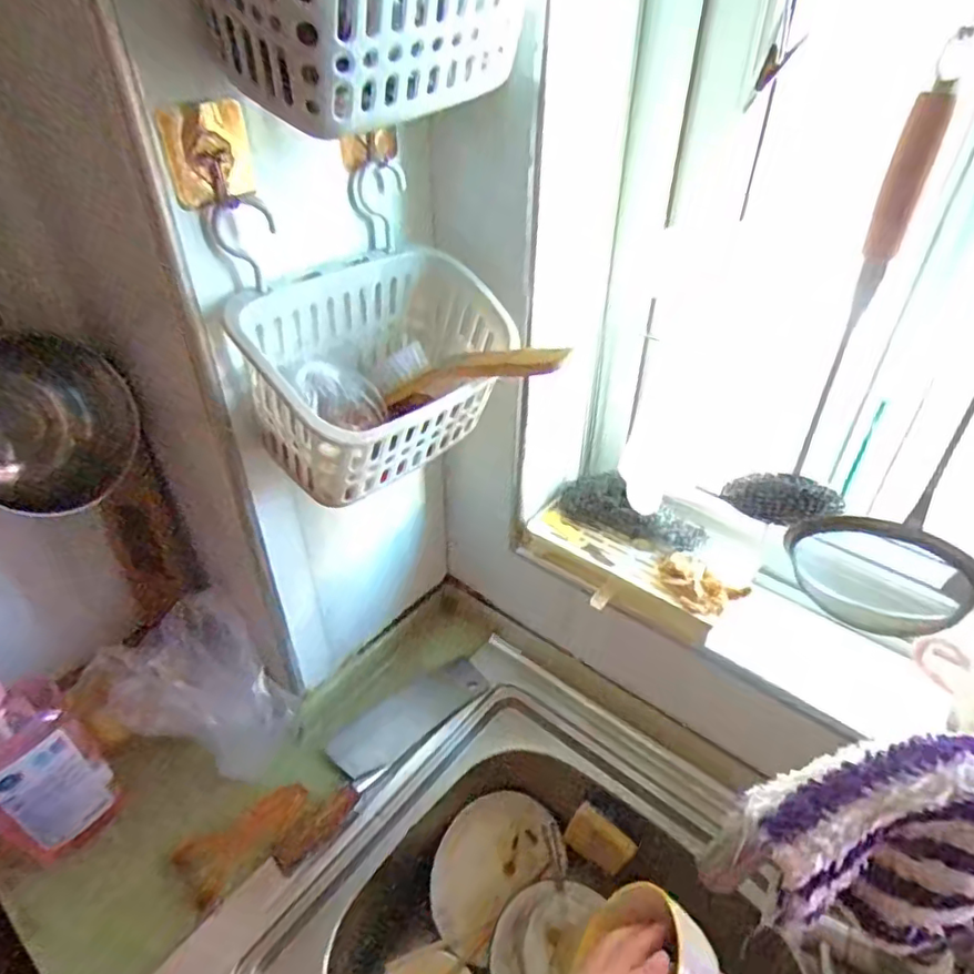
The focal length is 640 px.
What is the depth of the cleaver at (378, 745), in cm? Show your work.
Edges: (274, 850), (471, 661)
Actual size ≈ 30.0 cm
Apparent size = √((471 − 274)² + (850 − 661)²) = 273 px
Depth = focal length × actual size / apparent size = 640 × 30.0 / 273 = 70.3 cm
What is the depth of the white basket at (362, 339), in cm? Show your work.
Edges: (256, 419), (518, 329)
Actual size ≈ 21.6 cm
Apparent size = √((518 − 256)² + (419 − 329)²) = 277 px
Depth = focal length × actual size / apparent size = 640 × 21.6 / 277 = 49.9 cm
